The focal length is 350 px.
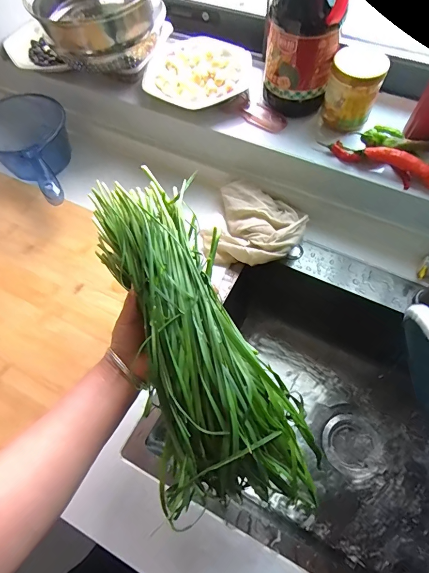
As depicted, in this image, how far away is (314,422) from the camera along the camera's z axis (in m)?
0.694

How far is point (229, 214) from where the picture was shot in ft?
2.130

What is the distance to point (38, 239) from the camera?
633mm

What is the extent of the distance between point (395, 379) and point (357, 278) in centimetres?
23.5

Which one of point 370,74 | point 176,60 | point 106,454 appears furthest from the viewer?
point 176,60

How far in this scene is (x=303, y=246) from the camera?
0.640 meters

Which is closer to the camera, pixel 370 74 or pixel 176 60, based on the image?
pixel 370 74

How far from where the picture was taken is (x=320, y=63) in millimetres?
550

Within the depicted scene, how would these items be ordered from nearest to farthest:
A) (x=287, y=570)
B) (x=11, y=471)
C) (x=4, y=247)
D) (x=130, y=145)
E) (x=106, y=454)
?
(x=11, y=471) < (x=287, y=570) < (x=106, y=454) < (x=4, y=247) < (x=130, y=145)

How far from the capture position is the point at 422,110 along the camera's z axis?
0.560 m

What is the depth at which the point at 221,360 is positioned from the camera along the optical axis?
31.5 centimetres

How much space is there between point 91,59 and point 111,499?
71.0 centimetres

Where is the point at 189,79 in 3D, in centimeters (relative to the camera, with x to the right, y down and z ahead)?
(-4.8, -39.4, 67.2)

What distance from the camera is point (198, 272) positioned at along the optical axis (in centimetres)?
35.2

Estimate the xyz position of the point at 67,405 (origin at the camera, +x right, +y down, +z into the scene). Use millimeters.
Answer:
(-148, 120, 356)

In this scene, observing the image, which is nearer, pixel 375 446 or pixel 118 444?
pixel 118 444

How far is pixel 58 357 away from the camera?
52.8 centimetres

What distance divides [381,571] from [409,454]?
0.622ft

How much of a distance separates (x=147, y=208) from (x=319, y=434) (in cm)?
56.0

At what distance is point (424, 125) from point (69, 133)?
66.9 centimetres

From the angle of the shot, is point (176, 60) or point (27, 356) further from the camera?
point (176, 60)

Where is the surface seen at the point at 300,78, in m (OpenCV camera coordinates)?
(0.140, -0.335, 0.569)

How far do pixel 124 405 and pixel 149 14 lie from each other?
650mm
